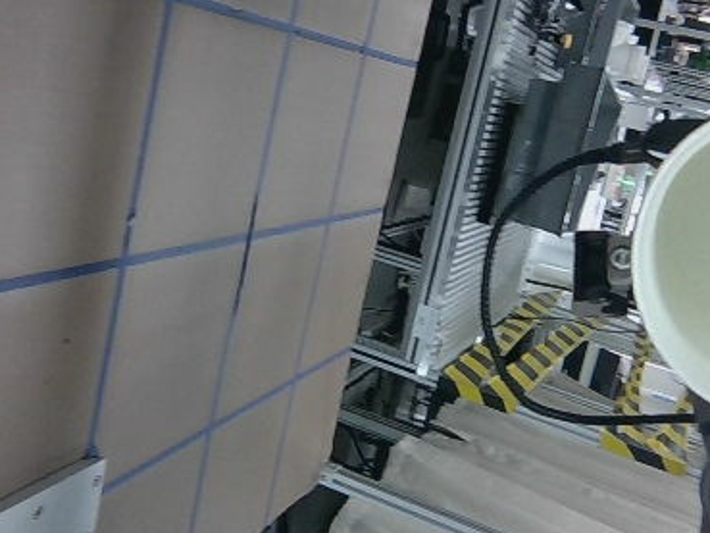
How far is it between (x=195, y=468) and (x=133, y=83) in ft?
1.74

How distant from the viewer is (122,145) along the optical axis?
75.3 centimetres

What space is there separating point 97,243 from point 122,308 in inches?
3.63

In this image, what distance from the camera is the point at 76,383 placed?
803 mm

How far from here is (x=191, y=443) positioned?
41.94 inches

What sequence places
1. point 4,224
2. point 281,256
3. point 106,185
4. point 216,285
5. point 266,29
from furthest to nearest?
point 281,256
point 216,285
point 266,29
point 106,185
point 4,224

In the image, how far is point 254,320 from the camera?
1.13 meters

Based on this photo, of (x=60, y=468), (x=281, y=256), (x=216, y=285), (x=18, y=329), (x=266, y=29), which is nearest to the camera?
(x=18, y=329)

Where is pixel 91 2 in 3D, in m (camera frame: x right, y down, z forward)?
(-0.198, -0.198, 0.665)

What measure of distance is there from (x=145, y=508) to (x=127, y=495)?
0.06 meters

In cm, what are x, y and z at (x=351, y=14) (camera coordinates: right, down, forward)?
(-0.5, -31.6, 110.8)

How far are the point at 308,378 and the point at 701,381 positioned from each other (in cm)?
103.2

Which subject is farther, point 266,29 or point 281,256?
point 281,256

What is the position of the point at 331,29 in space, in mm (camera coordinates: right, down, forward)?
(-28, -287, 1073)

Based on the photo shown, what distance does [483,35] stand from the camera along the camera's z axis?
1967 mm

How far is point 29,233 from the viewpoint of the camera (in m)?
0.68

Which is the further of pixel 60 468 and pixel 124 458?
pixel 124 458

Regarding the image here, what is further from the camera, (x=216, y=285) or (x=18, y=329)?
(x=216, y=285)

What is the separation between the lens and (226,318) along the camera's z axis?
3.434ft

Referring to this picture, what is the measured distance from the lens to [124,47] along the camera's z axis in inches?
28.16

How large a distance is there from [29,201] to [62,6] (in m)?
0.15

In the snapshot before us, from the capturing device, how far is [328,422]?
1540mm

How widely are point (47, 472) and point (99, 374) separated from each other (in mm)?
96
